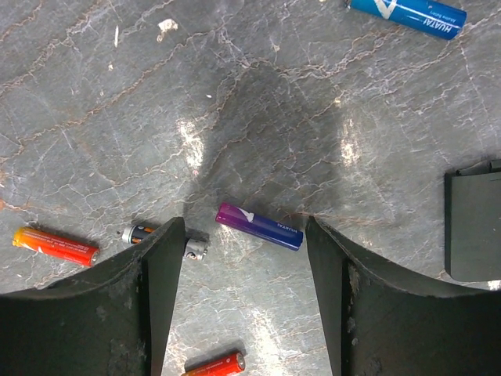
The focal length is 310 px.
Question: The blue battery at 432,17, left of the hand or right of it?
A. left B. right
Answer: B. right

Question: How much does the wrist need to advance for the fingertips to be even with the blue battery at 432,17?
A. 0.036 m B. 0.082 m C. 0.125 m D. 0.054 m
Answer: A. 0.036 m

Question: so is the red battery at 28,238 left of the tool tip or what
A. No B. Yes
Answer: B. Yes

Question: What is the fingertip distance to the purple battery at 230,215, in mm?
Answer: 10 mm.

